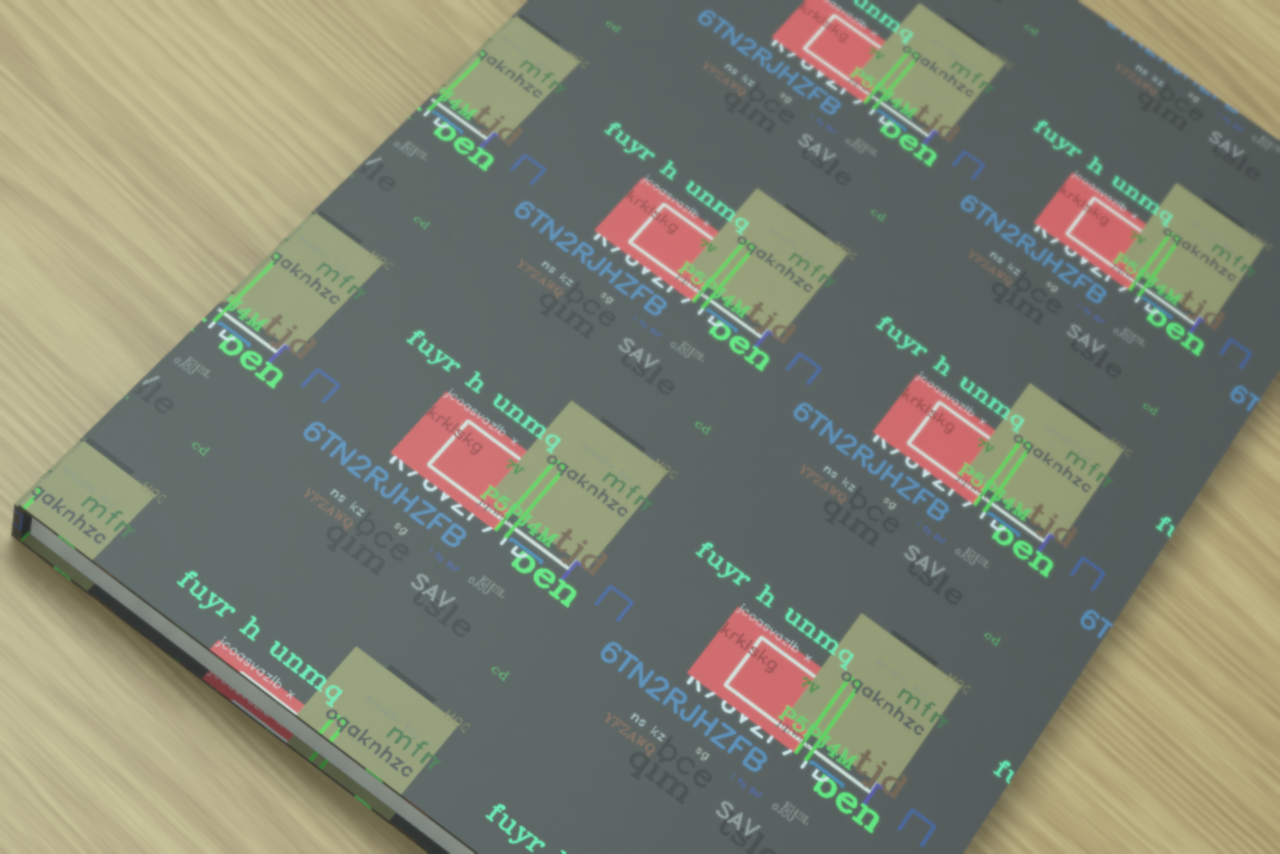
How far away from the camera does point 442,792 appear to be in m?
0.43

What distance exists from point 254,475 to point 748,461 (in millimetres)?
90

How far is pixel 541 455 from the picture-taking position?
47.0cm

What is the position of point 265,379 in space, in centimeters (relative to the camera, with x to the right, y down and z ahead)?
(-6.6, -0.8, 46.3)

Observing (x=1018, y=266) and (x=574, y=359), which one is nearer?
(x=574, y=359)

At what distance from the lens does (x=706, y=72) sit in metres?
0.52

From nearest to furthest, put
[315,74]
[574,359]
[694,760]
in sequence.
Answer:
[694,760] < [574,359] < [315,74]

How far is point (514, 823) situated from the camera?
1.422 ft

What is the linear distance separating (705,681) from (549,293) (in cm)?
8.1

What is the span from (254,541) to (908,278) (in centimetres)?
14.1

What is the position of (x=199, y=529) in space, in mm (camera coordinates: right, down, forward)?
(-74, 17, 446)

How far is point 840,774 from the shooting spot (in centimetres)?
45.3

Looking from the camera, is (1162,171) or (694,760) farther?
(1162,171)

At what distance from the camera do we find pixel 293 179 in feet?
1.65

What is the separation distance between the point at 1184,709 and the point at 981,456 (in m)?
0.06

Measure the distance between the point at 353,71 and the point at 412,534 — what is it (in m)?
0.11

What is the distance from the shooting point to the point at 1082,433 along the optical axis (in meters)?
0.50

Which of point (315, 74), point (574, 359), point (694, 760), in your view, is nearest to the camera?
point (694, 760)

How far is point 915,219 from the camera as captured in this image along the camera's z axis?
0.52 metres

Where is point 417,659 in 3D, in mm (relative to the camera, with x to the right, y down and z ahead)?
(-37, 39, 444)

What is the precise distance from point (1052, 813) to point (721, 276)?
0.383ft

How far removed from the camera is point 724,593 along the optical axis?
465 millimetres

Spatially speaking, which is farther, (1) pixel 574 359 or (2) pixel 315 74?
(2) pixel 315 74
